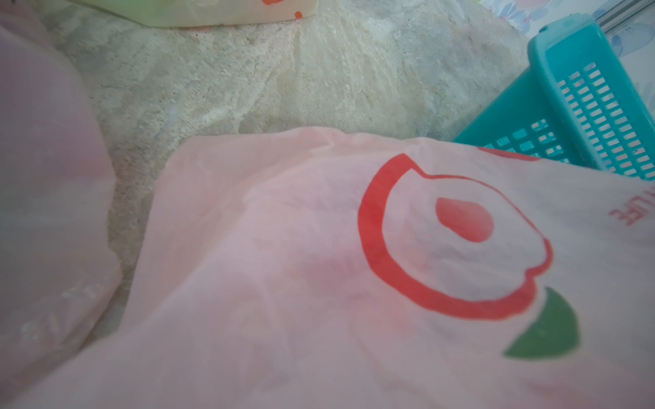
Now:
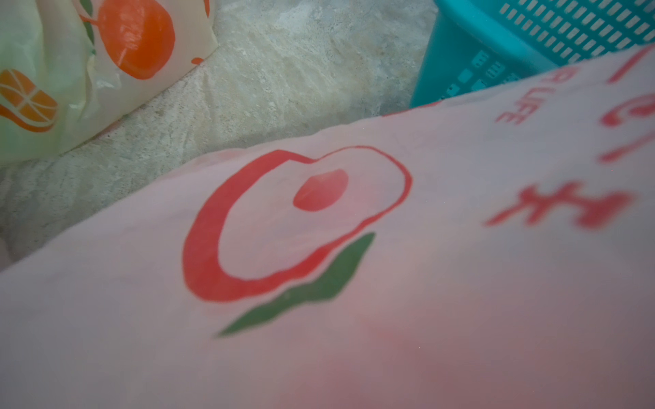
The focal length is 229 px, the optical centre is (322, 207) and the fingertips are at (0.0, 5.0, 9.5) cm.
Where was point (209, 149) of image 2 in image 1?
[288, 97]
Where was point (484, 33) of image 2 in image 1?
[559, 105]
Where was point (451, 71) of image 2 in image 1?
[509, 125]
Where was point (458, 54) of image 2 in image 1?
[523, 114]
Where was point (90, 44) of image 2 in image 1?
out of view
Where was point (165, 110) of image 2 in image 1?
[256, 41]
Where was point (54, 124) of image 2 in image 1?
out of view
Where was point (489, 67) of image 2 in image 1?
[544, 134]
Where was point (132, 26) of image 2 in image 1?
out of view
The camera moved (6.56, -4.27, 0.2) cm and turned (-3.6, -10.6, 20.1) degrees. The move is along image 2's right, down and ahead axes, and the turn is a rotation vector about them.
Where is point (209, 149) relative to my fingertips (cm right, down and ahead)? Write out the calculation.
Match in image 1: (288, 97)
Lens distortion: small
Corrected for the turn = (288, 97) rotated by (3.6, 10.6, -20.1) degrees = (291, 93)
Shift in x = 291 - 209 = 82 px
Pixels from centre = 291 - 322 = -31 px
Depth = (focal length * move right - pixels from centre * move ahead) / shift = (229 * 6.56 - (-31) * 0.2) / 82 = (1502.24 - (-6.2)) / 82 = 1508.44 / 82 = 18.4 cm
Right of the camera: about -9.1 cm
Down from the camera: about -4.4 cm
Offset = (right, down, depth) - fingertips = (-9.1, -4.4, 18.4) - (0.0, 5.0, 9.5) = (-9.1, -9.4, 8.9) cm
Is that point where the fingertips would close? no
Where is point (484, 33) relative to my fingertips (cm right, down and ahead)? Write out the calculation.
Match in image 1: (559, 105)
Lens distortion: small
Corrected for the turn = (559, 105) rotated by (3.6, 10.6, -20.1) degrees = (610, -48)
Shift in x = 610 - 484 = 126 px
Pixels from centre = 610 - 322 = 288 px
Depth = (focal length * move right - pixels from centre * move ahead) / shift = (229 * 6.56 - 288 * 0.2) / 126 = (1502.24 - 57.6) / 126 = 1444.64 / 126 = 11.5 cm
Right of the camera: about 8.2 cm
Down from the camera: about -8.3 cm
Offset = (right, down, depth) - fingertips = (8.2, -8.3, 11.5) - (0.0, 5.0, 9.5) = (8.2, -13.3, 2.0) cm
Is that point where the fingertips would close? no
